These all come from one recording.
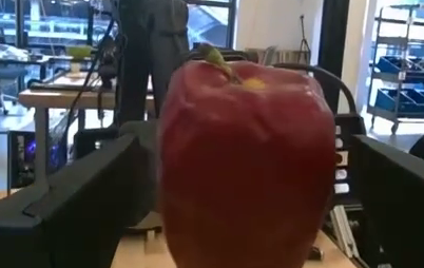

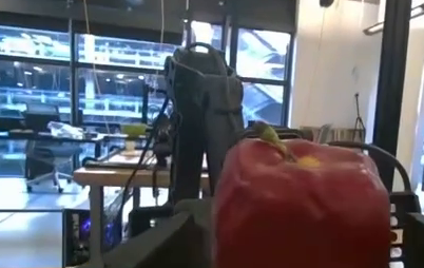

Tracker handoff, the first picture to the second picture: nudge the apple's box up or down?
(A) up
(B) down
B
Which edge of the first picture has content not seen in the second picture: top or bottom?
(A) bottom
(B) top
A
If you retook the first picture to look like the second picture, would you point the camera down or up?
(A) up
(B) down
A
